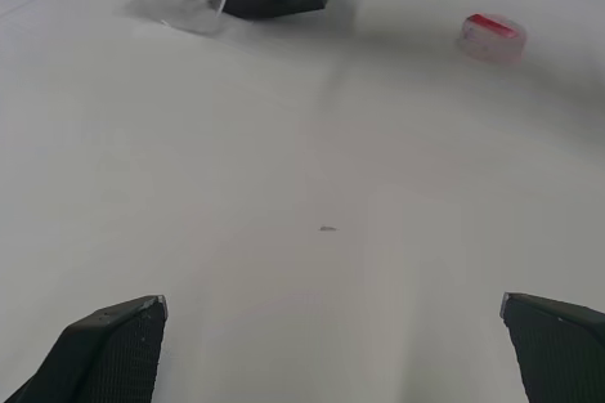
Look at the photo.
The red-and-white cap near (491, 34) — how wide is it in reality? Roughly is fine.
4 centimetres
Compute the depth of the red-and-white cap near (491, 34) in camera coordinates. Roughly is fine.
31 centimetres
